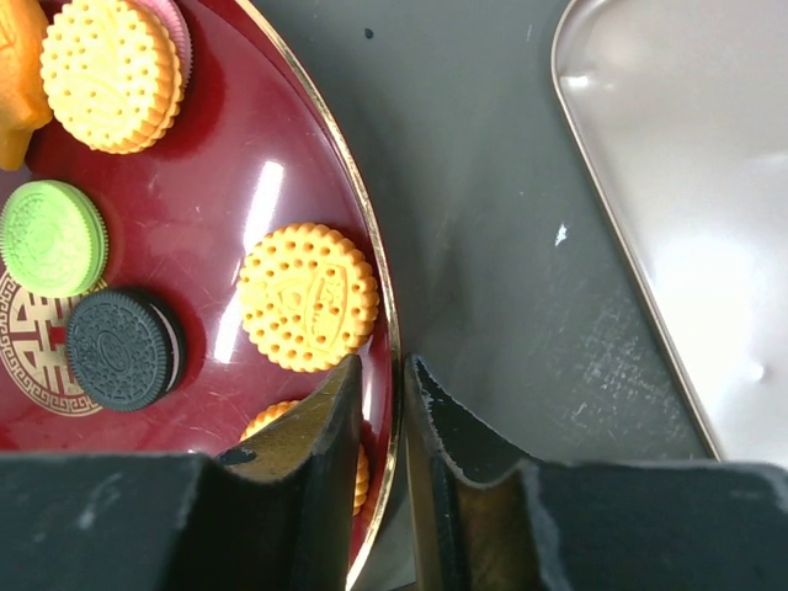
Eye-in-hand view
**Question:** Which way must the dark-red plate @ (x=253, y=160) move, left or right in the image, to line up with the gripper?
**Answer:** Right

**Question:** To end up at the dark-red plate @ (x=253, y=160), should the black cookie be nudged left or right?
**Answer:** Right

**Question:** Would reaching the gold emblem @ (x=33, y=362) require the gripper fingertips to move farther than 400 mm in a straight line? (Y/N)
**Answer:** N

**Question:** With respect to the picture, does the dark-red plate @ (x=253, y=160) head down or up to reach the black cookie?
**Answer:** Down

